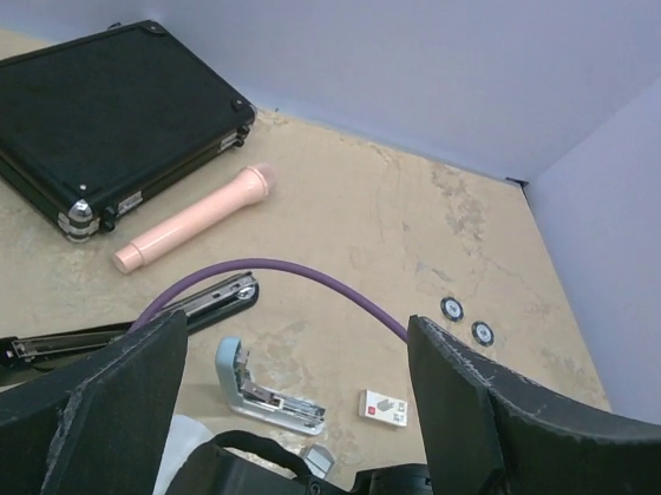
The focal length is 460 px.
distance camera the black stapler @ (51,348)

~0.337 m

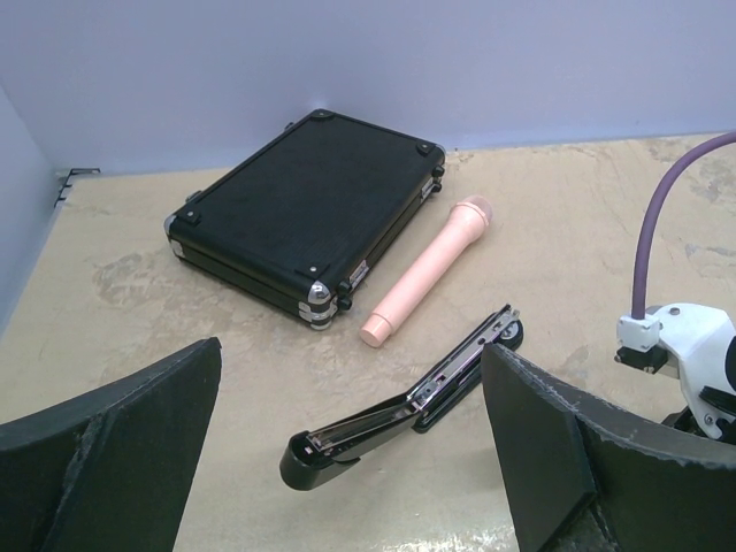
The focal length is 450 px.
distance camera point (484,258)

~0.529 m

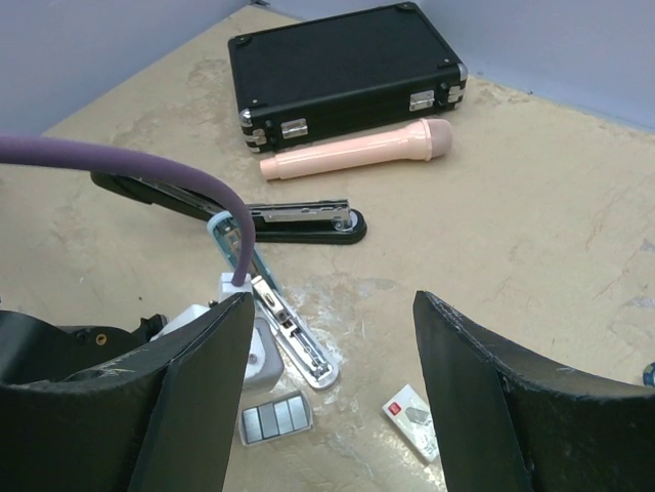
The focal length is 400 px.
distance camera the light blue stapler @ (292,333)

~0.363 m

